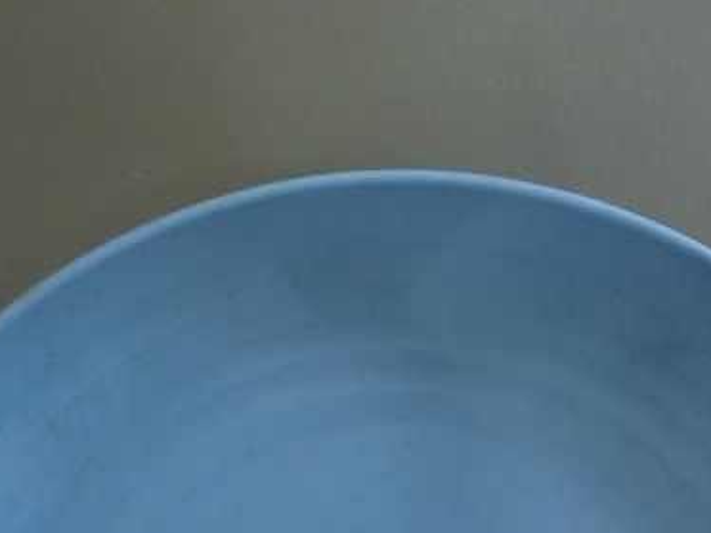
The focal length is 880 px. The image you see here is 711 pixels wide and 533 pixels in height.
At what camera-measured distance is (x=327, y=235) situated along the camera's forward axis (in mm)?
175

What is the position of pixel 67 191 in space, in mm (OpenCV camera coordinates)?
(-64, -17, 195)

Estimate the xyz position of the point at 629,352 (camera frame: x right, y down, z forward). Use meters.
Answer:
(0.056, 0.018, 0.184)

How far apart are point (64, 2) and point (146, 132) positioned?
38 millimetres

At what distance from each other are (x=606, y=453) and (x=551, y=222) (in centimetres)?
5.0

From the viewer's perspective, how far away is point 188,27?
20.4 cm

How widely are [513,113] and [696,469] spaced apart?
0.281 ft

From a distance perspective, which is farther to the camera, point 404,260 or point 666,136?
point 666,136

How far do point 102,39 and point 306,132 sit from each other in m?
0.052

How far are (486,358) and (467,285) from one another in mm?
17

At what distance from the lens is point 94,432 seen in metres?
0.173

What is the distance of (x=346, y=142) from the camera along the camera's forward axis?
199 mm

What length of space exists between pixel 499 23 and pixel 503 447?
0.096m

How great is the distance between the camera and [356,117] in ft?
0.658

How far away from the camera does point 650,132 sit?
20.2 centimetres

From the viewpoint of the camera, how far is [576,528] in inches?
7.16

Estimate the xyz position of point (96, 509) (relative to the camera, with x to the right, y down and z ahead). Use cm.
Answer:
(-5.2, 4.9, 17.4)

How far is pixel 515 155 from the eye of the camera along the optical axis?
7.87 inches

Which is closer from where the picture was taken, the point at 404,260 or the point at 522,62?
the point at 404,260

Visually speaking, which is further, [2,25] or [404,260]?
[2,25]

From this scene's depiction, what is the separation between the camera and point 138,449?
177mm
